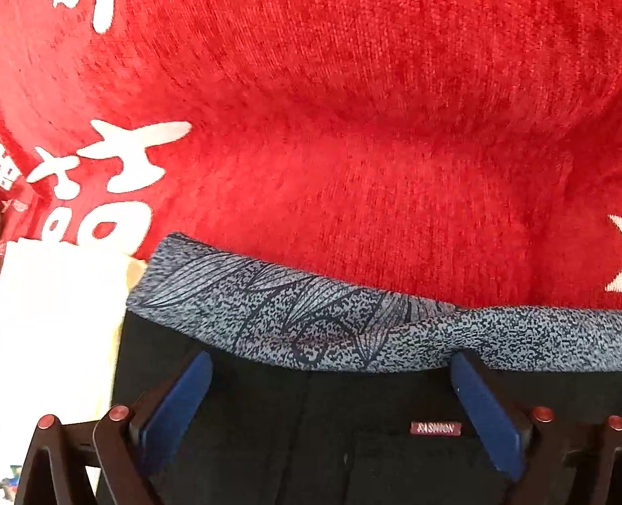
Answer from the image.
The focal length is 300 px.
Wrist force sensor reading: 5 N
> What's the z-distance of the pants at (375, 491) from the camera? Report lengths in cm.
8.4 cm
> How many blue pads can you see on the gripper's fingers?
There are two blue pads.
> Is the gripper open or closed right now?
Open
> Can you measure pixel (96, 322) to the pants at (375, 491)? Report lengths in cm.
20.9 cm
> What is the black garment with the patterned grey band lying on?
A red cloth
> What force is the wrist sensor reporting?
5 N
